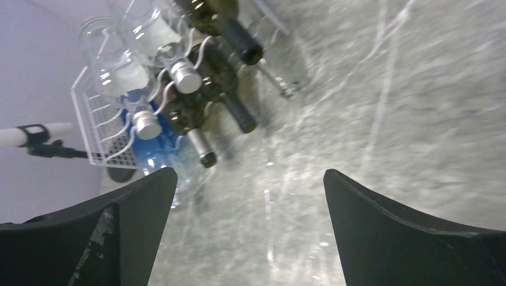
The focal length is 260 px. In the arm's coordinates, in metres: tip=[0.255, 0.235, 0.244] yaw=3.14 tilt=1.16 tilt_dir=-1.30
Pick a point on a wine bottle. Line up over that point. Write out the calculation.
Wine bottle: pixel (220, 80)
Spot straight below the gripper: (350, 187)
Error right in the picture ≈ -0.180 m
Error up in the picture ≈ 0.176 m
Picture right, in the arm's axes = (cos(yaw), sin(yaw)) = (cos(3.14), sin(3.14)) = (-1.000, 0.002)
Picture up, in the arm's axes = (-sin(yaw), cos(yaw)) = (-0.002, -1.000)
Move = error right · picture right + error up · picture up = -0.180 · (-1.000, 0.002) + 0.176 · (-0.002, -1.000) = (0.180, -0.176) m
New position = tip + move = (0.255, 0.235) + (0.180, -0.176) = (0.435, 0.059) m
Length of the move = √(0.180² + (-0.176)²) = 0.252 m
Lined up before moving (within 0.02 m)? 0.252 ≥ 0.02, so no
